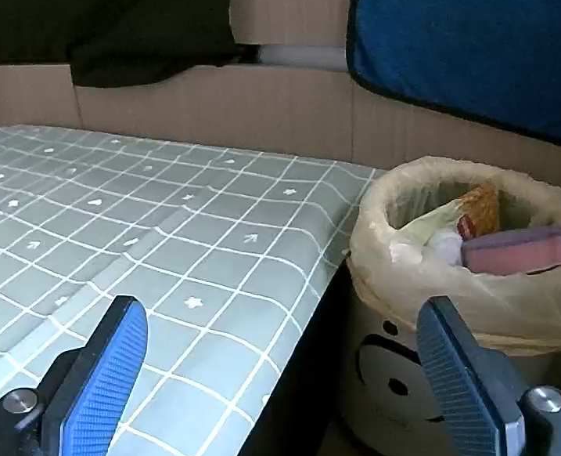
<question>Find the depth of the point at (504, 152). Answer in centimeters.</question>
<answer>around 50.3 cm</answer>
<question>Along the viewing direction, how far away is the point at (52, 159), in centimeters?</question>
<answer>around 60.8 cm</answer>
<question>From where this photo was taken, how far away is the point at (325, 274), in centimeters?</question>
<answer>around 41.8 cm</answer>
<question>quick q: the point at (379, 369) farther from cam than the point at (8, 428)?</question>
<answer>yes</answer>
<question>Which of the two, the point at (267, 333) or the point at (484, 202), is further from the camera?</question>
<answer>the point at (484, 202)</answer>
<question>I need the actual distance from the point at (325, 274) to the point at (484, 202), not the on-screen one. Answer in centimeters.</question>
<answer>around 19.6 cm</answer>
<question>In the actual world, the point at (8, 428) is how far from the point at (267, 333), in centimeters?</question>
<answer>around 27.4 cm</answer>
